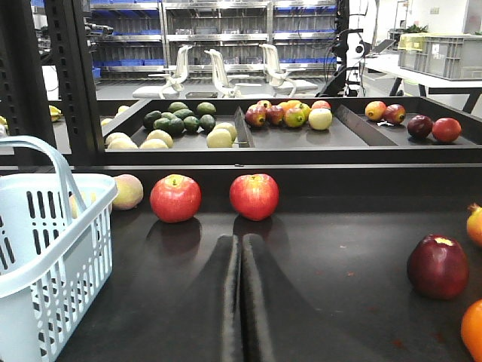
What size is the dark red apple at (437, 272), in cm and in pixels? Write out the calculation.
Real size ≈ 8.5 cm
Edges: (437, 234), (437, 299)
Size in the image = 299 - 234 = 65 px
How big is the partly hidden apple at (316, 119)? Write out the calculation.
Real size ≈ 8.2 cm
Edges: (308, 119), (331, 119)
Size in the image = 331 - 308 = 23 px
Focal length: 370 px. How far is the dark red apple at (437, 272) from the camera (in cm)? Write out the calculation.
Distance = focal length * real size / size in the image = 370 * 8.5 / 65 = 48.4 cm
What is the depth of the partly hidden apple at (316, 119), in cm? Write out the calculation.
Distance = focal length * real size / size in the image = 370 * 8.2 / 23 = 131.9 cm
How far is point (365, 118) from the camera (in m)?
1.508
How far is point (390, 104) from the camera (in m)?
1.546
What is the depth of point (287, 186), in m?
0.834
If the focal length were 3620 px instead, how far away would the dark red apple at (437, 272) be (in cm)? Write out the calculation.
Distance = focal length * real size / size in the image = 3620 * 8.5 / 65 = 473.4 cm
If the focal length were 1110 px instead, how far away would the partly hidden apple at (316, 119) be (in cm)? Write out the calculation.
Distance = focal length * real size / size in the image = 1110 * 8.2 / 23 = 395.7 cm
